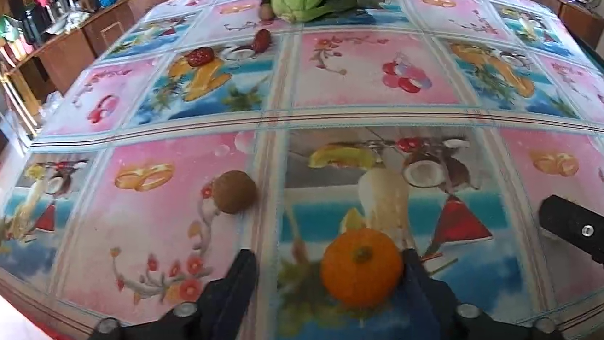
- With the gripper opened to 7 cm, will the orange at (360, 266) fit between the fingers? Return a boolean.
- True
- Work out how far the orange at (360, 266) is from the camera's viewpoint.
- 9.8 cm.
